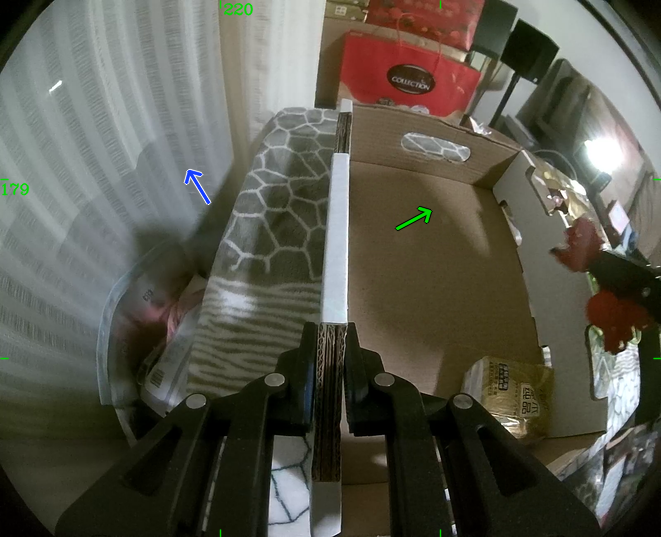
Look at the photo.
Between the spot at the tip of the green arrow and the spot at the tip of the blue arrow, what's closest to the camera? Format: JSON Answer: {"answer": "spot at the tip of the green arrow"}
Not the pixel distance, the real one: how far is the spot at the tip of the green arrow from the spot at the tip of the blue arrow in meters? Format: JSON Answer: {"answer_m": 0.321}
